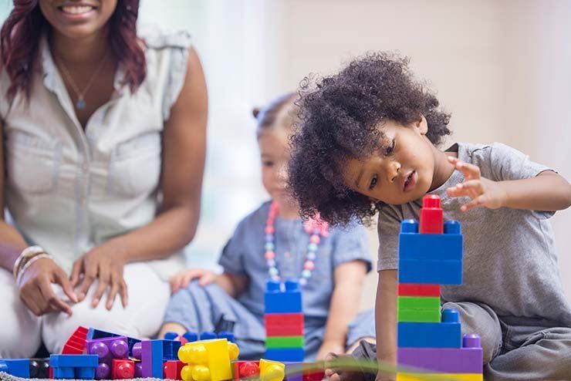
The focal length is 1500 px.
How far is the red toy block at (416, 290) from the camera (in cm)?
222.9
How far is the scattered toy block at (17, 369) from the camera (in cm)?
263.0
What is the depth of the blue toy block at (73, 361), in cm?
256.8
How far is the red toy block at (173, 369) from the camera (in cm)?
256.9
